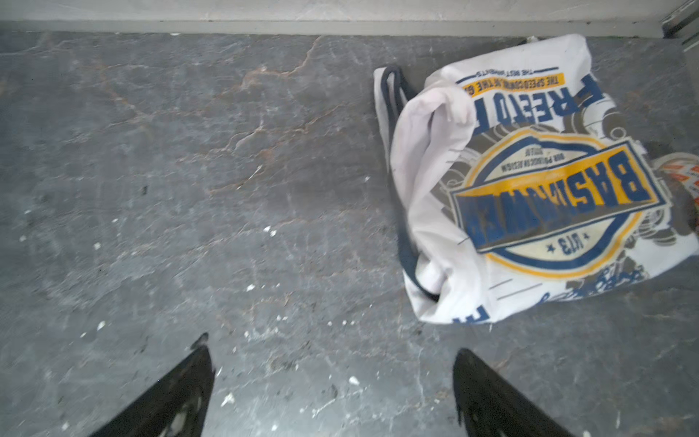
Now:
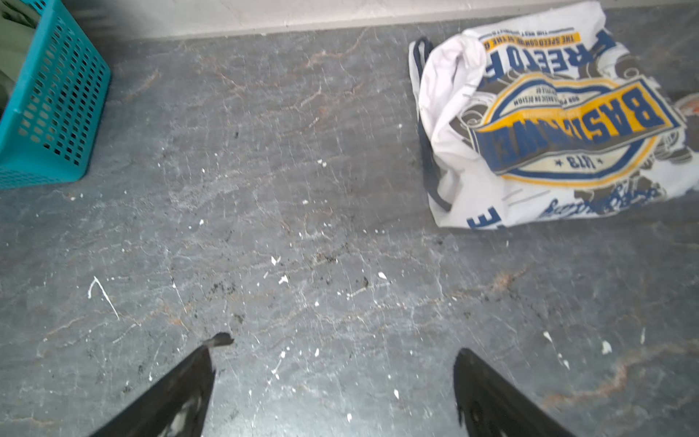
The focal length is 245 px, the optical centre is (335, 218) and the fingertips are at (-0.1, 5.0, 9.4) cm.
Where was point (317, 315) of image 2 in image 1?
out of view
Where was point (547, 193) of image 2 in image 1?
[539, 286]
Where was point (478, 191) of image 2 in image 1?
[467, 290]
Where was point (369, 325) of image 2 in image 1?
out of view
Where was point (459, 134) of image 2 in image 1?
[439, 202]
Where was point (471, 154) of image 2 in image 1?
[456, 235]
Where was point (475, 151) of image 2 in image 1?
[458, 226]
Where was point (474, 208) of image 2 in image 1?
[461, 308]
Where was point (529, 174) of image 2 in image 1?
[519, 259]
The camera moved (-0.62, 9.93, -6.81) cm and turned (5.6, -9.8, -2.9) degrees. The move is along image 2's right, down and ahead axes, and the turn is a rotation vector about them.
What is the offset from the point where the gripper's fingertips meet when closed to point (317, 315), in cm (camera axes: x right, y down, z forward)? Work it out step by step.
Same point in image 1: out of view, so can't triangulate
Depth by eye: about 26.4 cm
Right of the camera: about -1.9 cm
Down from the camera: about 9.8 cm
From the fingertips = (right, down, depth) - fingertips = (-1.9, 9.8, 26.4) - (-0.1, 5.0, 9.4) = (-1.8, 4.8, 17.0) cm
Between the fingers? no
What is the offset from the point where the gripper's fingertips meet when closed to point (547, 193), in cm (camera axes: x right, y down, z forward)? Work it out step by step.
Same point in image 1: (539, 286)
Lens distortion: small
Without the rotation = (539, 286) rotated by (-5.6, 9.8, 2.9) degrees = (628, 342)
Disparity in y = 342 - 193 = 149 px
Pixels from centre = 342 - 218 = 124 px
Depth = (focal length * move down - pixels from centre * move ahead) / disparity = (245 * 9.93 - 124 * (-6.81)) / 149 = (2432.85 - (-844.44)) / 149 = 3277.29 / 149 = 22.0 cm
Right of the camera: about 19.2 cm
Down from the camera: about -2.1 cm
From the fingertips = (right, down, depth) - fingertips = (19.2, -2.1, 22.0) - (-0.1, 5.0, 9.4) = (19.3, -7.1, 12.6) cm
Between the fingers? no
